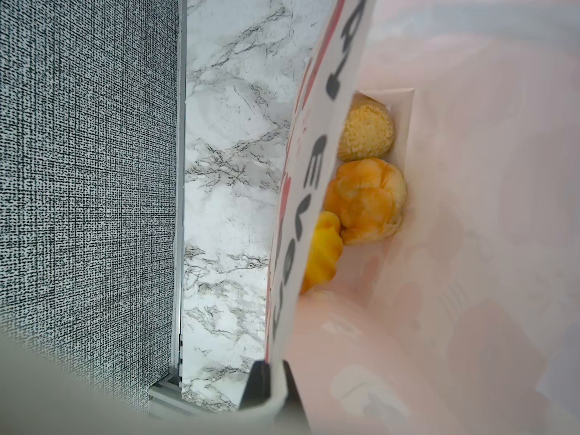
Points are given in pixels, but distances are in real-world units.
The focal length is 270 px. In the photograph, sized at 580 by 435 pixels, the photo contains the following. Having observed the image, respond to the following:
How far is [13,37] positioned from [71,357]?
34.3cm

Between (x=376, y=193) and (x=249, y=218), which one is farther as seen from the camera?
(x=249, y=218)

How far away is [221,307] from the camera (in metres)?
0.379

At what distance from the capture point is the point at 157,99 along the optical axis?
0.420m

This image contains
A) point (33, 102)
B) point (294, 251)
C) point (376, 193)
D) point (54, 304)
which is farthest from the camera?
point (54, 304)

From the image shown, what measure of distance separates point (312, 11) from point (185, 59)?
0.201m

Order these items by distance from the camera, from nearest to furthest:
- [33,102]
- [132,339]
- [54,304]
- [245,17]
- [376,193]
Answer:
[376,193], [33,102], [54,304], [245,17], [132,339]

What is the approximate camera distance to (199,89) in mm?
381

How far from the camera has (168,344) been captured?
46.5 centimetres

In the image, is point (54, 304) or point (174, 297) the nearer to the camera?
point (54, 304)

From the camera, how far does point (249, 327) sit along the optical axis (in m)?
0.366

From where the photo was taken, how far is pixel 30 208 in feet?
0.879

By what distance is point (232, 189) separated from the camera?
369 mm

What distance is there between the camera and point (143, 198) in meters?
0.404

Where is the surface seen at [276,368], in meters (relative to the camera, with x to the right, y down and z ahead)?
(-0.004, 0.043, 0.081)

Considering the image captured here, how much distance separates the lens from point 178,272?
0.429 meters

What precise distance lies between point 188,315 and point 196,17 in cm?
41.3

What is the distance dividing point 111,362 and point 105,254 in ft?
0.493

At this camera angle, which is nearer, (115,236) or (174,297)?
(115,236)

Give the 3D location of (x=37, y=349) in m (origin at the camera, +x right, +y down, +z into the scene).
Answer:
(-0.290, 0.141, 0.277)

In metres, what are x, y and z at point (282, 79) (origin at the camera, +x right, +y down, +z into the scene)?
(-0.011, -0.164, 0.344)

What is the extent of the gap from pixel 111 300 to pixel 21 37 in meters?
0.306

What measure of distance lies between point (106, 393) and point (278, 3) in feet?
1.798
